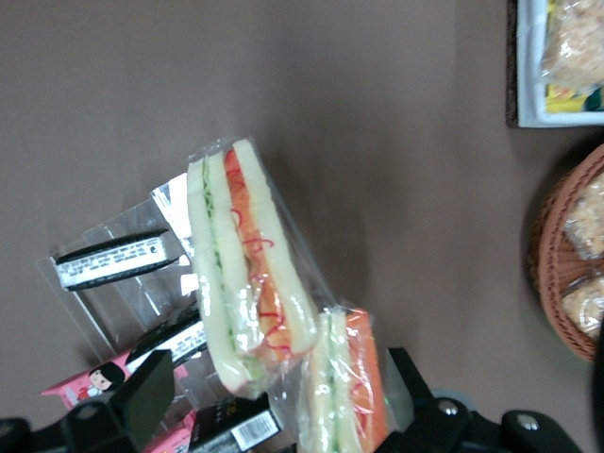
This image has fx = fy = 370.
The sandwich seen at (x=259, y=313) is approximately 0.05 m in width.
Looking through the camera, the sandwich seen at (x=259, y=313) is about 0.17 m away.
